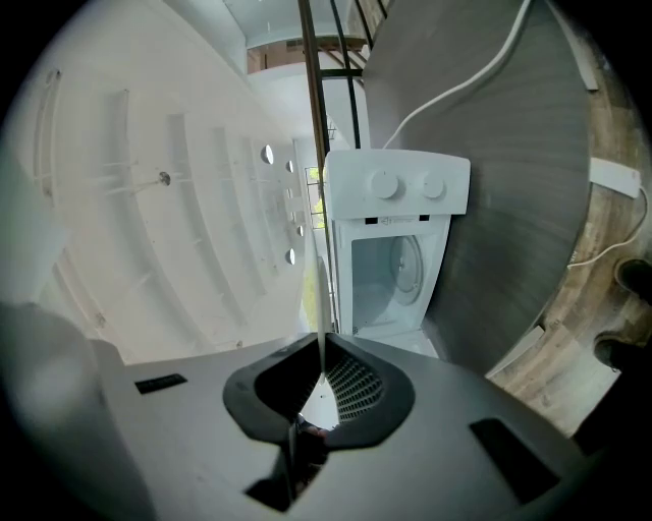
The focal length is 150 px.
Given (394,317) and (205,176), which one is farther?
(205,176)

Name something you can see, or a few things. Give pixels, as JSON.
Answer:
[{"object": "microwave", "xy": [397, 189]}]

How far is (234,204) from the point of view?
12.833 ft

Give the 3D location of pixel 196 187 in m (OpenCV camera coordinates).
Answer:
(-2.776, -1.541, 2.557)

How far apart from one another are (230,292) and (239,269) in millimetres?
843

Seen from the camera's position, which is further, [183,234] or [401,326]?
[183,234]

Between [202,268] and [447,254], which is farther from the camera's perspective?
[202,268]

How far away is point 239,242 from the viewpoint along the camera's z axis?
4453mm

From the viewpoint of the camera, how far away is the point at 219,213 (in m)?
3.496

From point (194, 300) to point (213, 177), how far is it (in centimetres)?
297.4

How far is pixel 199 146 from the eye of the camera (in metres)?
2.425

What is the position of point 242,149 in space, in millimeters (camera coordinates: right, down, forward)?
(-2637, -3548, 3972)

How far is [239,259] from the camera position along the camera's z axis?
4398 mm

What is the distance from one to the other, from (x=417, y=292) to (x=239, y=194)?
5095mm

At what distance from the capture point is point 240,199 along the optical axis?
4.162 meters

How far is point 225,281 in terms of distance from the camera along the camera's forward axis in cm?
353.0

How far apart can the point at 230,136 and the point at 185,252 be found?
3.496 m

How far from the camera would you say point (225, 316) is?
11.180 feet
